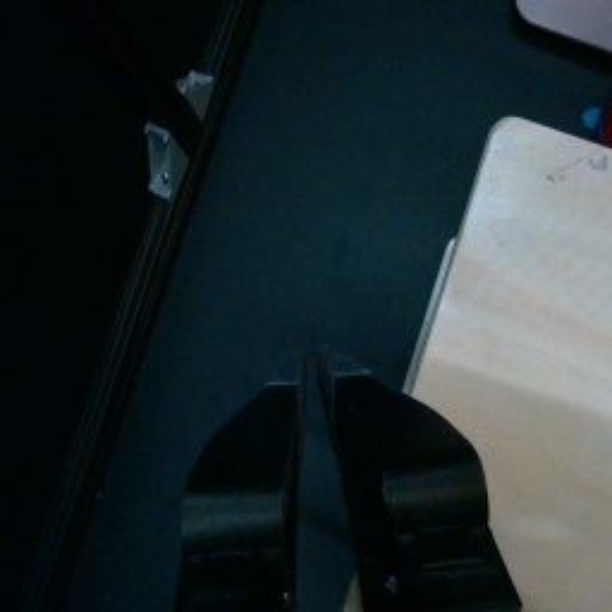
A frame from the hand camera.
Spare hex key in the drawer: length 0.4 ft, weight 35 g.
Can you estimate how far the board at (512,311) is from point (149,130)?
8.9 inches

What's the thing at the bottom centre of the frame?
It's a gripper with two jaws pointing up into the view.

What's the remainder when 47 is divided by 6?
The remainder is 5, since 6 times 7 is 42.

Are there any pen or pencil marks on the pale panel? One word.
Yes

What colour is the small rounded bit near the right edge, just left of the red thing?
Blue

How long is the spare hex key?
0.4 ft

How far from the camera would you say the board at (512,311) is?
5.0 inches

